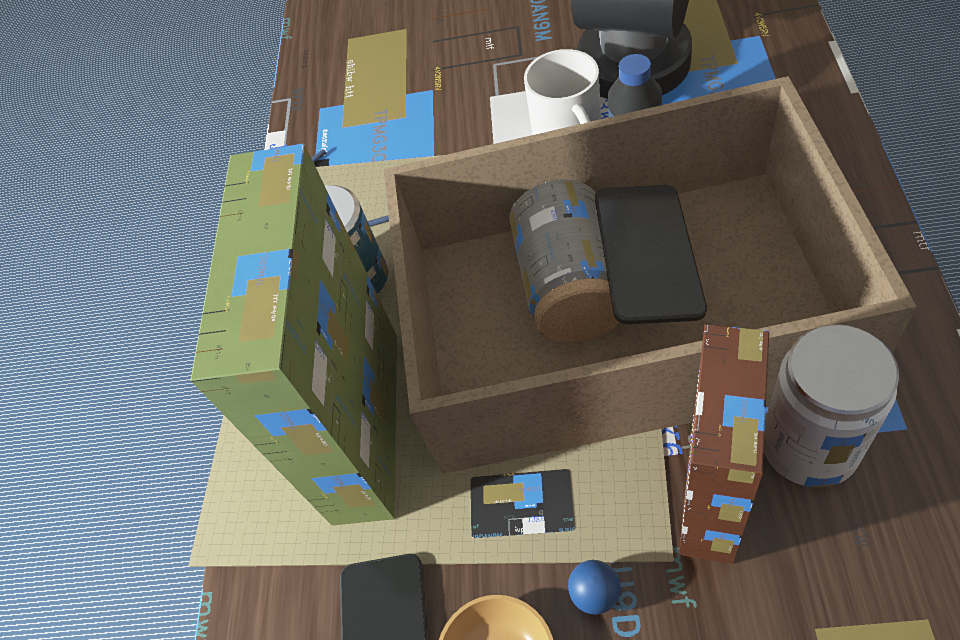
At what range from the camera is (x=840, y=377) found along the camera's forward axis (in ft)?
1.808

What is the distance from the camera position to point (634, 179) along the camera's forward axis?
0.799m

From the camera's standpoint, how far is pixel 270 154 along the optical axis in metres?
0.571

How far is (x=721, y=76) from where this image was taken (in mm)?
914

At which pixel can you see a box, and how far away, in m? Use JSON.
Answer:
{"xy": [725, 441], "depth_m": 0.485}

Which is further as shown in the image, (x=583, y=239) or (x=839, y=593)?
(x=583, y=239)

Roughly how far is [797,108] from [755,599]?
416 mm

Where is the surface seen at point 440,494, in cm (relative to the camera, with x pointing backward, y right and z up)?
(-69.4, -3.4, -15.1)

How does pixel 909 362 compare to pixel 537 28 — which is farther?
pixel 537 28

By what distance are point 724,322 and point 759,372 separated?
0.237m

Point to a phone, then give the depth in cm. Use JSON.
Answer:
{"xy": [648, 255], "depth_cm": 69.5}

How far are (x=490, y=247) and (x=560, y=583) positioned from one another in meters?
0.347

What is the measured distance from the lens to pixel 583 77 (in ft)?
2.880

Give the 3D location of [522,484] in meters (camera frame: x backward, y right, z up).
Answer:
(-0.686, 0.036, -0.141)

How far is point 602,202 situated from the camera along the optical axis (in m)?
0.738

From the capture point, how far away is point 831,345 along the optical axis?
1.854 ft

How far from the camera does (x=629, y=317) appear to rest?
65.5 cm

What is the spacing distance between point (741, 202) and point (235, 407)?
1.780 feet

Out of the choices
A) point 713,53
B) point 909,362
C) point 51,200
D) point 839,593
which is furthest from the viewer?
point 51,200
